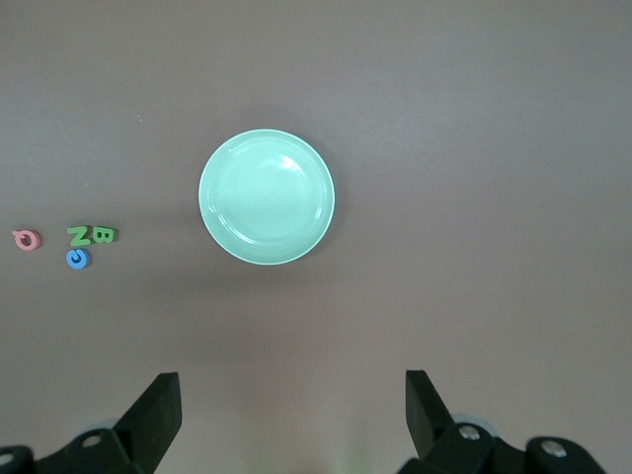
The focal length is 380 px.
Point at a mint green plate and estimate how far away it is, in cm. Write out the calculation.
Position in the image: (267, 185)
Edge pixels: (198, 197), (334, 197)
Size in the image = 334 − 198 = 136 px
True size ≈ 19.7 cm
Depth = focal length × true size ÷ size in the image = 380 × 19.7 ÷ 136 = 55.0 cm
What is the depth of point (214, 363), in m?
0.635
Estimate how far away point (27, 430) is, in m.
0.663
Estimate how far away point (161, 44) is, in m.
0.539
